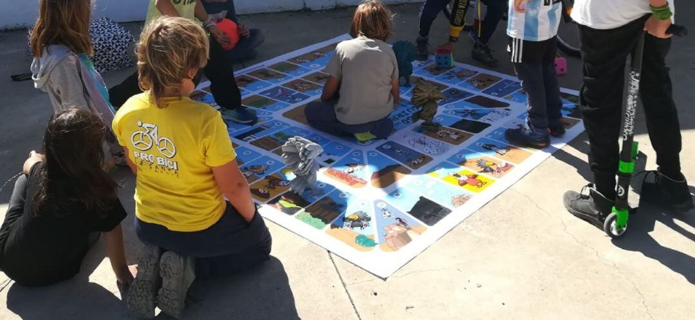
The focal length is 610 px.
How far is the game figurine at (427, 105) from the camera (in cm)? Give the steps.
Edges: (427, 81), (427, 130)
Real size ≈ 30.3 cm
Size in pixels = 130 - 81 = 49 px
Distance from the camera = focal length * real size / size in pixels = 610 * 30.3 / 49 = 377.2 cm
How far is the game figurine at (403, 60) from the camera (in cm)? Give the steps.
Edges: (399, 40), (409, 84)
Real size ≈ 33.0 cm
Size in pixels = sqrt((409 - 399)^2 + (84 - 40)^2) = 45 px
Distance from the camera = focal length * real size / size in pixels = 610 * 33.0 / 45 = 447.3 cm
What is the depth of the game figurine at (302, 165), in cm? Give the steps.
Edges: (300, 136), (300, 194)
Real size ≈ 30.0 cm
Size in pixels = 194 - 136 = 58 px
Distance from the camera = focal length * real size / size in pixels = 610 * 30.0 / 58 = 315.5 cm
